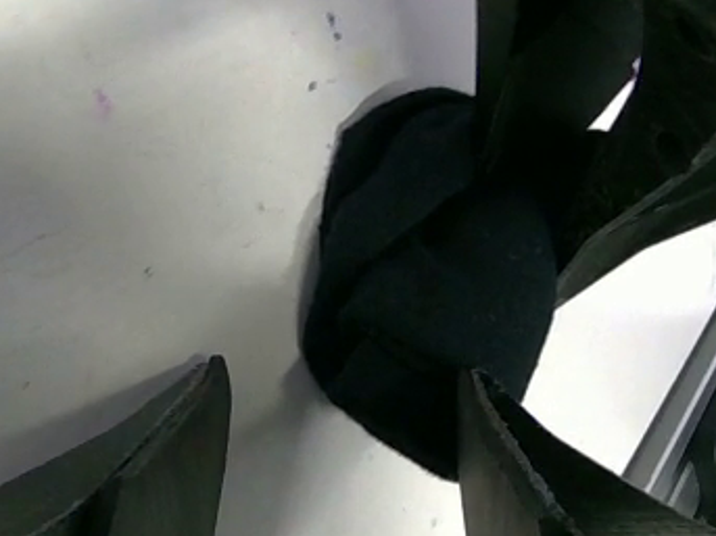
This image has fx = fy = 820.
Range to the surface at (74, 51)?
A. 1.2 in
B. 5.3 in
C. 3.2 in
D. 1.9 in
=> B
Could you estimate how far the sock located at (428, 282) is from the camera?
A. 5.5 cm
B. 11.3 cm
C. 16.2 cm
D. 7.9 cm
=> C
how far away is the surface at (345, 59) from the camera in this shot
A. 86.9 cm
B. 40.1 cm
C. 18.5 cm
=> C
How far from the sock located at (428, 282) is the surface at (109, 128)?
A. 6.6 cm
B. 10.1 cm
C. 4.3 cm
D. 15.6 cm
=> A
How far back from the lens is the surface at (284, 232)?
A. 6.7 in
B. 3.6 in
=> A
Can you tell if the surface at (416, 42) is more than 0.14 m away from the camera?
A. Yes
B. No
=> A
